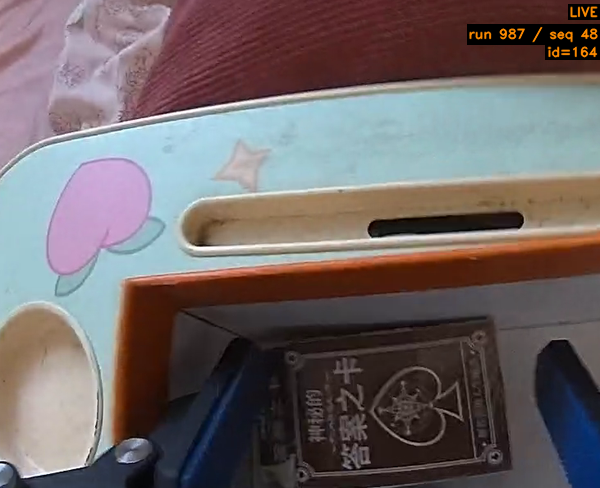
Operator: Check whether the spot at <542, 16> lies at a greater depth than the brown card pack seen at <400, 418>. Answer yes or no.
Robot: Yes.
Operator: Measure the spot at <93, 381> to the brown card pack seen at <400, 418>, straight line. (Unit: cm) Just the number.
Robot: 13
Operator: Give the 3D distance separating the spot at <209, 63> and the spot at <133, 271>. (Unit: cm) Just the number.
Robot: 9
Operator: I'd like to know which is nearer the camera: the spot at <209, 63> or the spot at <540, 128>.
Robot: spot at <540, 128>
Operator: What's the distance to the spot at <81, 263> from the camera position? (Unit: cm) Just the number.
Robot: 21
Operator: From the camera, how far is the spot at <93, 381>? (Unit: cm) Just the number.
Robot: 19
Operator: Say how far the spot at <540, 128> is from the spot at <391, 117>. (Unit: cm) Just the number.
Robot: 5
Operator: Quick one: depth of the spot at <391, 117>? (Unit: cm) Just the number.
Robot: 18
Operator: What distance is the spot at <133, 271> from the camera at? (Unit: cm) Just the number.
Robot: 20
